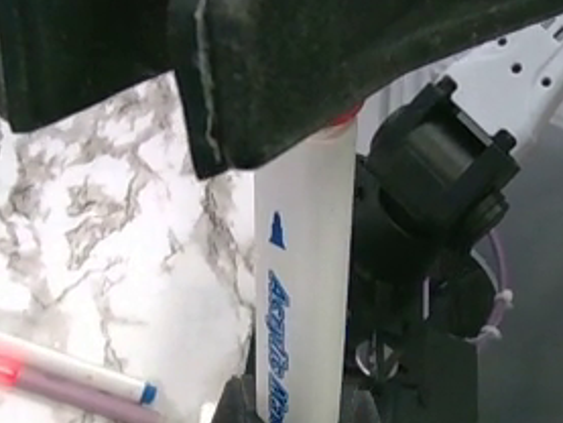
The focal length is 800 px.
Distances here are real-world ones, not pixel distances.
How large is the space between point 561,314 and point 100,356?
14.37 inches

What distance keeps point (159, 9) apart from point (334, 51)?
0.80 inches

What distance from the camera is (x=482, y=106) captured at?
1.488 ft

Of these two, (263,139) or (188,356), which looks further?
(188,356)

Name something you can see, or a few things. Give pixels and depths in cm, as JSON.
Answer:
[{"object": "white red-tipped plastic pen", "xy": [301, 316], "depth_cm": 10.7}]

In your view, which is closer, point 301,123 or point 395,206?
point 301,123

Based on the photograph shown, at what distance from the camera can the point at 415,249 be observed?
0.511m

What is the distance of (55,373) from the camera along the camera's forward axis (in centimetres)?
42.6

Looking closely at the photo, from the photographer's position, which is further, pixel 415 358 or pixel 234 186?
pixel 234 186

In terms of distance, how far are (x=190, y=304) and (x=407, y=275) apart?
14.7 centimetres

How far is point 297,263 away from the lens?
0.343 feet

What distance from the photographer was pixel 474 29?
8.6 cm

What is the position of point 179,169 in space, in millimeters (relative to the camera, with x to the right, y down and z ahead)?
(-70, -28, 568)

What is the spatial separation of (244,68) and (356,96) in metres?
0.017

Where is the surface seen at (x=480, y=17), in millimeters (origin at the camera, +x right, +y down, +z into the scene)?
(22, -21, 87)

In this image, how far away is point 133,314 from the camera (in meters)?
0.477

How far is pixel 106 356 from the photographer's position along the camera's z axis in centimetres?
45.3

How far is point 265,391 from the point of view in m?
0.114
